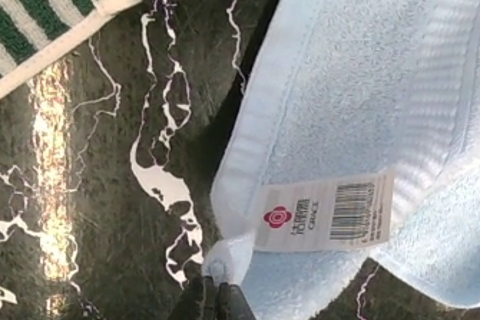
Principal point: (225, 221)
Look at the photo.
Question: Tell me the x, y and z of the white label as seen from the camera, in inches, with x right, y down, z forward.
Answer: (1.7, -0.1, 8.5)

